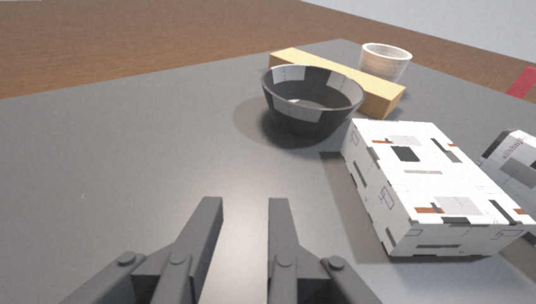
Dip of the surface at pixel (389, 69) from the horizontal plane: 83 degrees
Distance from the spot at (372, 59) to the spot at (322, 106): 12.6 centimetres
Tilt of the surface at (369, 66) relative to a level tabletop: 83 degrees
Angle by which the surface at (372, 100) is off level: 90 degrees
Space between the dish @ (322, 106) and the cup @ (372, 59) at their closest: 9.4 centimetres
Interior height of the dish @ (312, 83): 4.5 centimetres
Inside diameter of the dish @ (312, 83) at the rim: 12.0 centimetres
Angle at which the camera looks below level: 39 degrees
